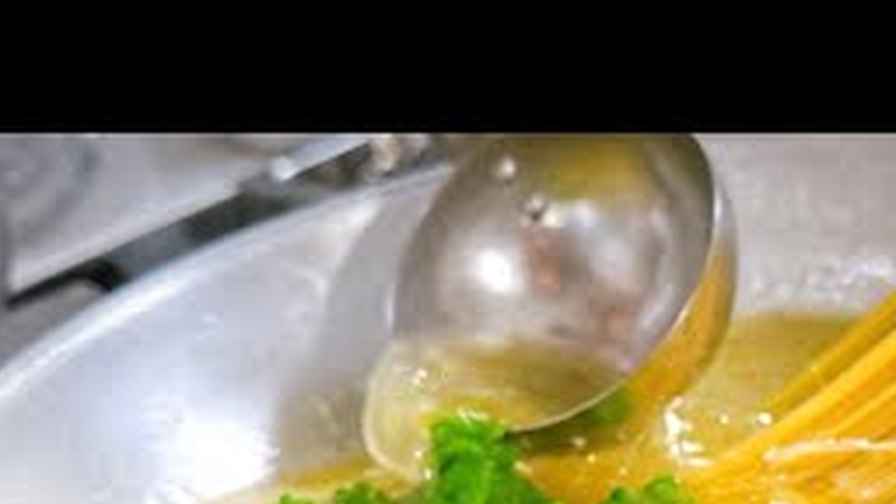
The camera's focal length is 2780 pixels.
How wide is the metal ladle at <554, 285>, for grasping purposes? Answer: approximately 0.07 m
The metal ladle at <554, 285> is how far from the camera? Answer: approximately 0.46 m
